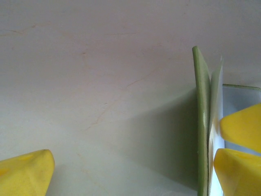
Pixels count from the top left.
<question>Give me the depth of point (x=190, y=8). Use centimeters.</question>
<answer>I'd estimate 17.5 centimeters.</answer>
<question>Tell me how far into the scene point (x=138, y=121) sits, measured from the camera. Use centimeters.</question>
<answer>Estimated at 13.4 centimeters.</answer>
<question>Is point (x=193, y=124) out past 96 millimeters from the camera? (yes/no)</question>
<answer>Yes</answer>
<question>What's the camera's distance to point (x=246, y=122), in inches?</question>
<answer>Roughly 3.8 inches.</answer>
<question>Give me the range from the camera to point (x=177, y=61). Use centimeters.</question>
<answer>Roughly 15.6 centimeters from the viewpoint.</answer>
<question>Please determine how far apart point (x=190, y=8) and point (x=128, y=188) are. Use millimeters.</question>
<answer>The distance is about 188 millimeters.</answer>
